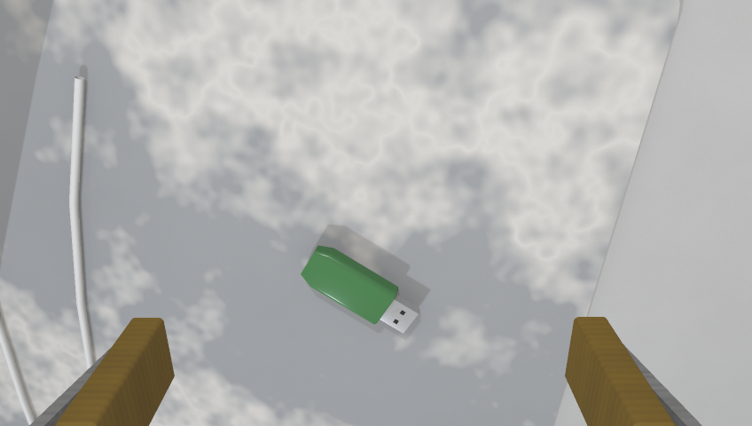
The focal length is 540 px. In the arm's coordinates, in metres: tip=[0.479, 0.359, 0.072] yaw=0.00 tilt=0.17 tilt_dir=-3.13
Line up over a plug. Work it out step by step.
Plug: pixel (358, 288)
Going straight down, the gripper lands at: (422, 170)
Gap right in the picture: about -0.023 m
Gap up in the picture: about -0.048 m
Picture right, in the arm's axes = (cos(yaw), sin(yaw)) = (cos(0.00), sin(0.00)) = (1.000, 0.000)
Picture up, in the arm's axes = (-sin(yaw), cos(yaw)) = (0.000, 1.000)
Move = gap right * picture right + gap up * picture up = -0.023 * (1.000, 0.000) + (-0.048) * (0.000, 1.000) = (-0.023, -0.048) m
New position = tip + move = (0.479, 0.359) + (-0.023, -0.048) = (0.456, 0.311) m
Distance to move = sqrt((-0.023)^2 + (-0.048)^2) = 0.053 m
Lined up before moving (within 0.02 m)? 0.053 >= 0.02, so no
